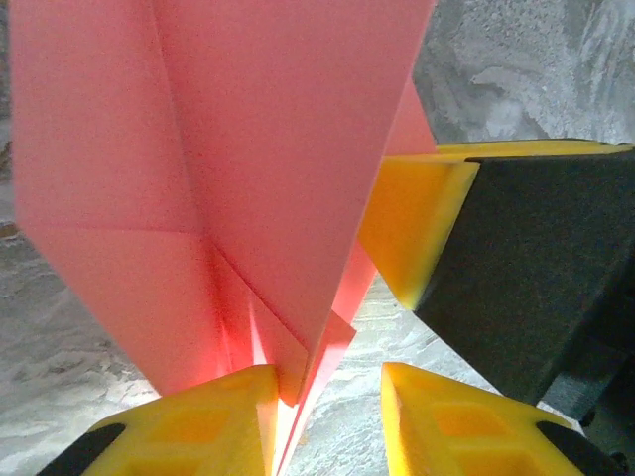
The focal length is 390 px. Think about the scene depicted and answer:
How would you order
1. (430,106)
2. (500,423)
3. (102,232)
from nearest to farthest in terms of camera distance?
(500,423), (102,232), (430,106)

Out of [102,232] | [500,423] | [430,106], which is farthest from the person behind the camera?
[430,106]

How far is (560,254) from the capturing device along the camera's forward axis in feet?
0.238

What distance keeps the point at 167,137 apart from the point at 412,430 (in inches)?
2.99

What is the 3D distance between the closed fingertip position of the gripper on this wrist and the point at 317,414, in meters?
0.057

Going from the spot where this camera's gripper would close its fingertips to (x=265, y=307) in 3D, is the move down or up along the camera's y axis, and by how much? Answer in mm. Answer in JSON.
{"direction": "up", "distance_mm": 19}

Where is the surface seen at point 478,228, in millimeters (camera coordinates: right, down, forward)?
(31, -2, 78)

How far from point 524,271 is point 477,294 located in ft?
0.034

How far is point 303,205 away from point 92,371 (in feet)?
0.221

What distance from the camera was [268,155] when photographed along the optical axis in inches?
2.91

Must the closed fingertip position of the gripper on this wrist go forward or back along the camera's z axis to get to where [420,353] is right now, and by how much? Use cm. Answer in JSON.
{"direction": "forward", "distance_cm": 7.5}

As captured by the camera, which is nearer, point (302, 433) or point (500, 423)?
point (500, 423)

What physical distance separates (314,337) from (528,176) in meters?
0.053

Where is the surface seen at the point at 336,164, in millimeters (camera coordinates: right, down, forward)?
(2, -13, 66)

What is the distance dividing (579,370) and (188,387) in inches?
3.76

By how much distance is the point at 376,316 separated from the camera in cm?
14.6

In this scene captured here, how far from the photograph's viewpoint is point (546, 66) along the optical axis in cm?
16.7

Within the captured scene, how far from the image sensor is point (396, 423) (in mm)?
75

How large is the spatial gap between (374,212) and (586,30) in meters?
0.163

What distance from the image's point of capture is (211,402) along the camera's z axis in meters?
0.071

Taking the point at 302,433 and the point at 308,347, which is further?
the point at 302,433

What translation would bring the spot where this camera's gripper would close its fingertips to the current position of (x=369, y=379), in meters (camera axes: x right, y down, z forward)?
(0.017, 0.020, 0.060)

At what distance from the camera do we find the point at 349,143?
64 millimetres

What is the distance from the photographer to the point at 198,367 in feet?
0.347

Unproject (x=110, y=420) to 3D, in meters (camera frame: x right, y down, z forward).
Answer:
(-0.036, 0.031, 0.065)

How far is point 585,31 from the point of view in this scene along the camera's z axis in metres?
0.177

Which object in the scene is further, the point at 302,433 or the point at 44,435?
the point at 302,433
